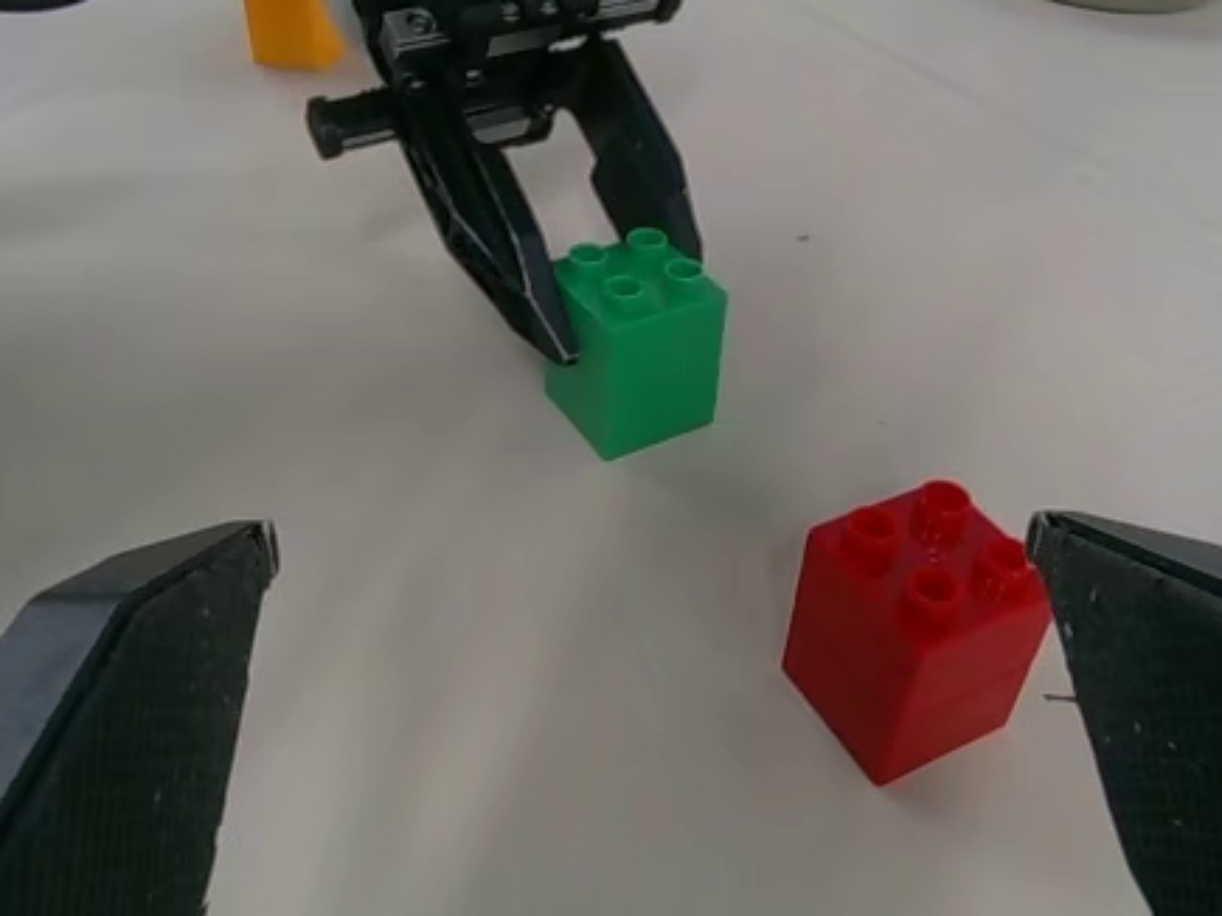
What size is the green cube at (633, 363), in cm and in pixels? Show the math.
Actual size ≈ 5.2 cm
Edges: (625, 452), (647, 231)
Size in pixels = √((647 − 625)² + (452 − 231)²) = 222 px
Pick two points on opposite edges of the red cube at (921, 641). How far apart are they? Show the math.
Actual size ≈ 4.6 cm
Edges: (858, 510), (969, 740)
Size in pixels = √((969 − 858)² + (740 − 510)²) = 255 px
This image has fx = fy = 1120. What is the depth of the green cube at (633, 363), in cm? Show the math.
Depth = focal length × actual size / size in pixels = 1120 × 5.2 / 222 = 26.2 cm
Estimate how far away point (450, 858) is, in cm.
18.5
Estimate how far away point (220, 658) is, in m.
0.089
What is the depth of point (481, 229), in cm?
25.5
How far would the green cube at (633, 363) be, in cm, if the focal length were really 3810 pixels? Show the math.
Depth = focal length × actual size / size in pixels = 3810 × 5.2 / 222 = 89.2 cm
